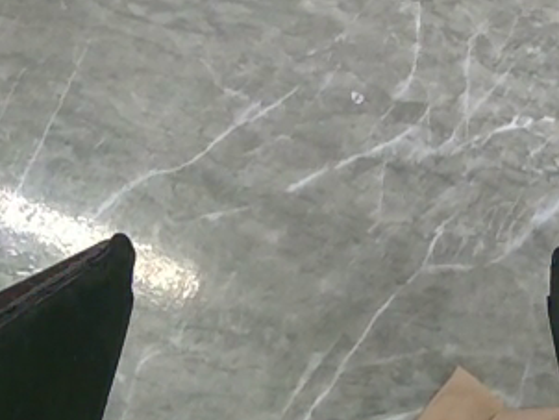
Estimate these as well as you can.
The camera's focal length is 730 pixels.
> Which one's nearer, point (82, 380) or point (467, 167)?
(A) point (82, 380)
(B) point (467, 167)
A
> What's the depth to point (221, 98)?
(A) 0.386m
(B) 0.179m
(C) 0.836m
A
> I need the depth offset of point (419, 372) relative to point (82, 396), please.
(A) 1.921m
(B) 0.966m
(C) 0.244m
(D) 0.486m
C
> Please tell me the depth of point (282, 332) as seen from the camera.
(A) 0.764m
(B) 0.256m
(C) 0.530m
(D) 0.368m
D
